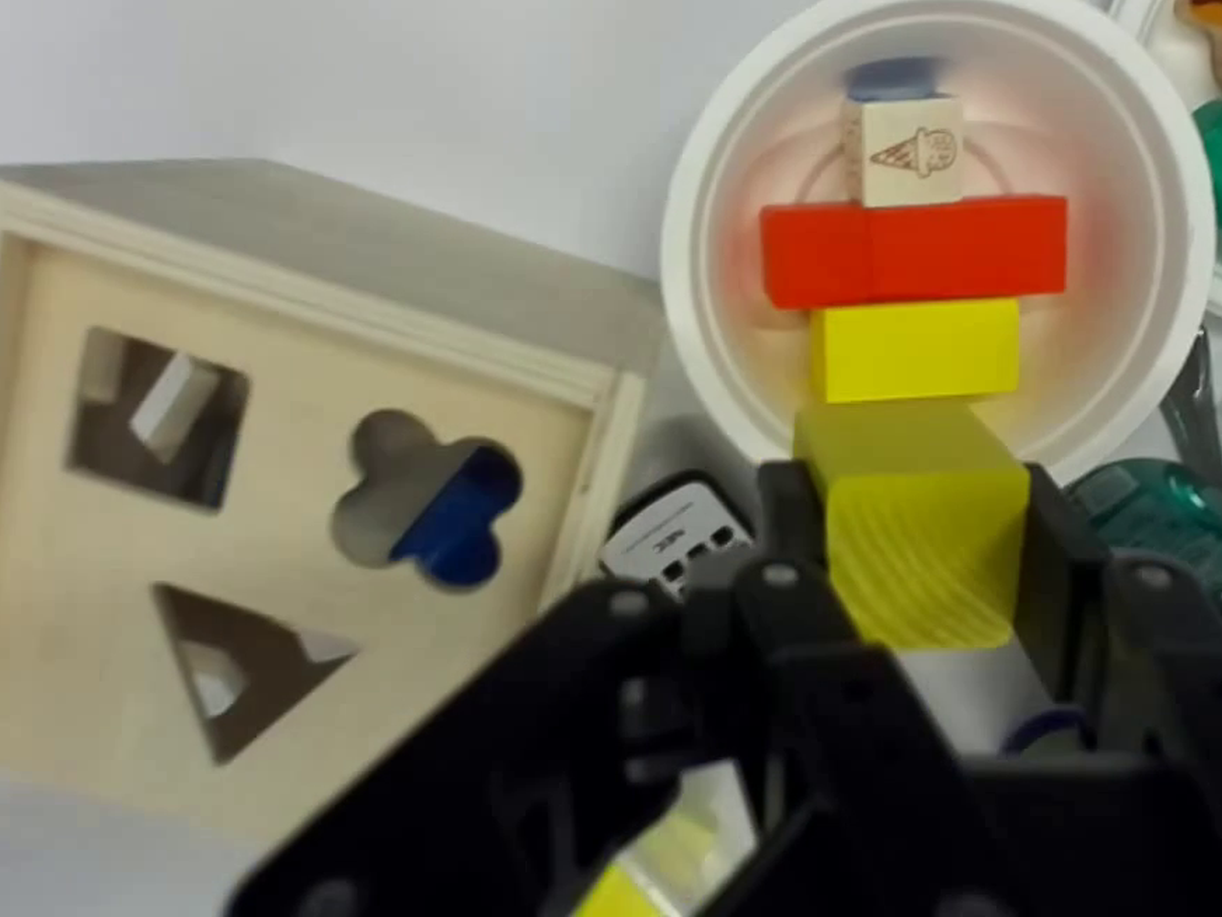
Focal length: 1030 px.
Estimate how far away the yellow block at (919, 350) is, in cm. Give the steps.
Physical size ~ 6.3 cm
Edges: (812, 356), (1017, 345)
Apparent size = sqrt((1017 - 812)**2 + (356 - 345)**2) = 205 px
Depth = focal length * physical size / apparent size = 1030 * 6.3 / 205 = 31.7 cm
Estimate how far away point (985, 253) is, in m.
0.31
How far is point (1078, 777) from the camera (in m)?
0.10
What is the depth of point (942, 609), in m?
0.15
